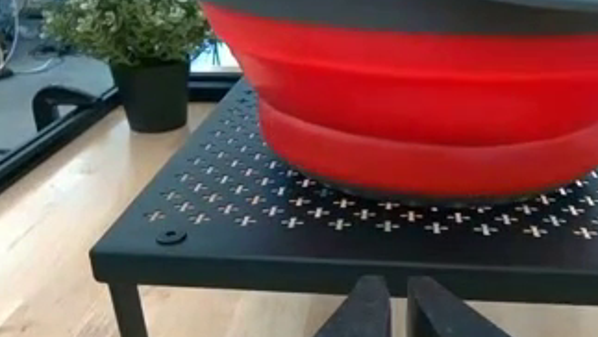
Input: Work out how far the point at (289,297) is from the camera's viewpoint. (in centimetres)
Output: Approx. 40.2 cm
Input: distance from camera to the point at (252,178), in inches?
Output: Approx. 9.4 in
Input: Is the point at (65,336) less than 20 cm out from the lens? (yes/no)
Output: No
